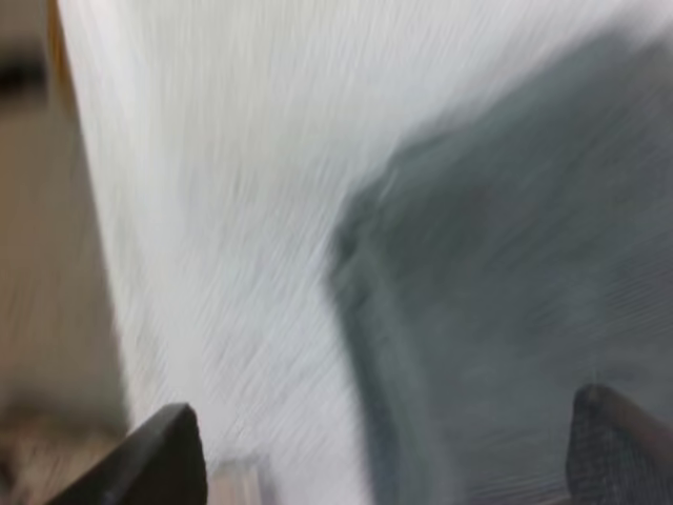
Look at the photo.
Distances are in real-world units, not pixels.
[INFO] point 640,234 to point 630,148 dist: 4 cm
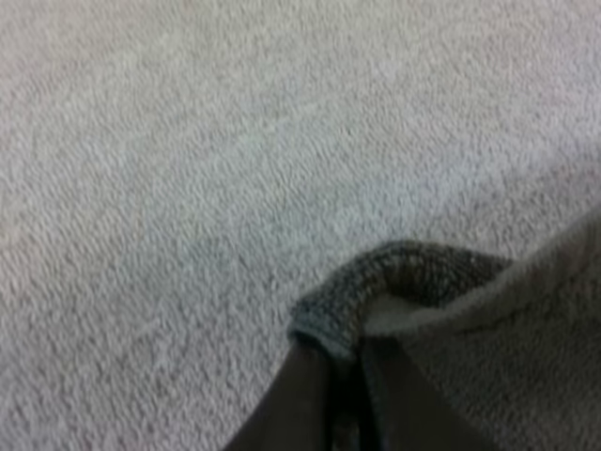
[INFO] point 207,186 to point 16,72 dist: 8 cm
